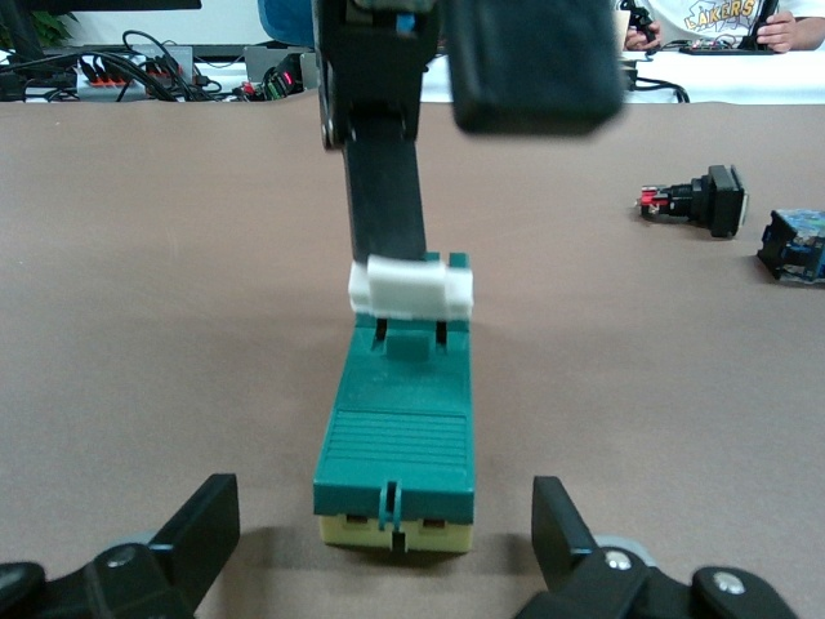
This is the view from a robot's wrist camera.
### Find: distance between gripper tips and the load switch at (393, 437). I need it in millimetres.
Approximately 35 mm

